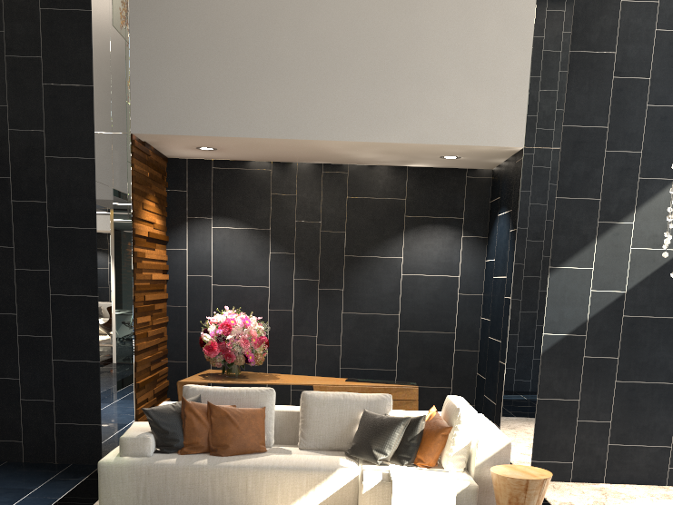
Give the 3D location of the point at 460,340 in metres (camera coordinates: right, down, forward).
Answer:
(1.26, 0.88, 8.03)

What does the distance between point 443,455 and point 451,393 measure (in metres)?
2.75

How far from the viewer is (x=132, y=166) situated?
6803 mm

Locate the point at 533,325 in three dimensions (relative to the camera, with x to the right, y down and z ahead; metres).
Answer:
(1.68, 0.62, 6.75)

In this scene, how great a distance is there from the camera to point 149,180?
7.38 meters

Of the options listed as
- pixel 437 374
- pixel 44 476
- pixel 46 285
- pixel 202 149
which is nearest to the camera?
pixel 44 476

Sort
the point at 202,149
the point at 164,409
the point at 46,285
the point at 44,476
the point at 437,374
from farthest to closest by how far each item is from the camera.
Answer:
the point at 437,374
the point at 202,149
the point at 46,285
the point at 44,476
the point at 164,409

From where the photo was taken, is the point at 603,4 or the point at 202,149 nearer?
the point at 603,4

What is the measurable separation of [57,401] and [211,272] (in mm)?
2075

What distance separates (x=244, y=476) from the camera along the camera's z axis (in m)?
5.18

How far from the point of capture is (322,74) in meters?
6.82

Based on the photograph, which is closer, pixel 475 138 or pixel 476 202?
pixel 475 138

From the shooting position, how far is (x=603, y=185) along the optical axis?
22.3 feet

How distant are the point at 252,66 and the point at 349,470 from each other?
342 centimetres

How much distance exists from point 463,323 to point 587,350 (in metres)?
1.56

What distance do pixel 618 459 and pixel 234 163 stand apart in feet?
15.0

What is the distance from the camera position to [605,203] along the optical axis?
678 centimetres

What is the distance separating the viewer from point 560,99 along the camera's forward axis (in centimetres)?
681

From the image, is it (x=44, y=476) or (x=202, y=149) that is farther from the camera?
(x=202, y=149)

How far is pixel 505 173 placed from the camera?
745 cm

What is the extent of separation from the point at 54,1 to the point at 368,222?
328cm

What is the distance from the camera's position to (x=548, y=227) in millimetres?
6774

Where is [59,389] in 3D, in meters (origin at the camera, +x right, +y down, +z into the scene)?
(-2.42, 1.17, 6.73)
